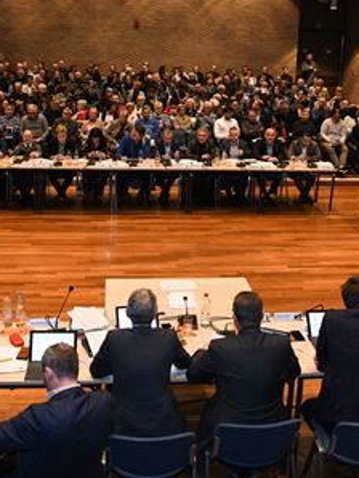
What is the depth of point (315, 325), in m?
4.852
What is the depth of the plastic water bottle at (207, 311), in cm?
518.2
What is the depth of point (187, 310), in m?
4.984
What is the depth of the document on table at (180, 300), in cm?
541.8
